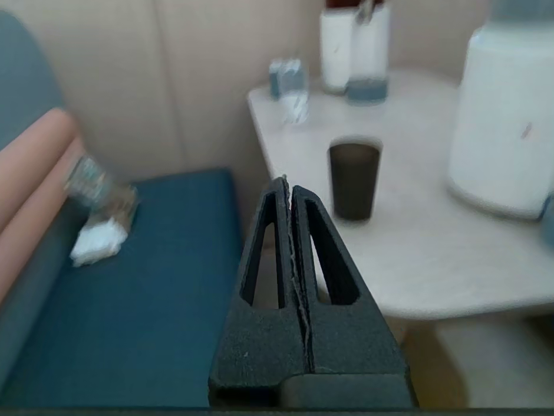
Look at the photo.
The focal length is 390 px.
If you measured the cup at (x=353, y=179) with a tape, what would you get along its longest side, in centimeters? Approx. 12.9 cm
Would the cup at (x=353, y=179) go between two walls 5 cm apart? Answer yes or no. No
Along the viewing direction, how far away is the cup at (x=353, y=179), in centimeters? Approx. 54.8 cm
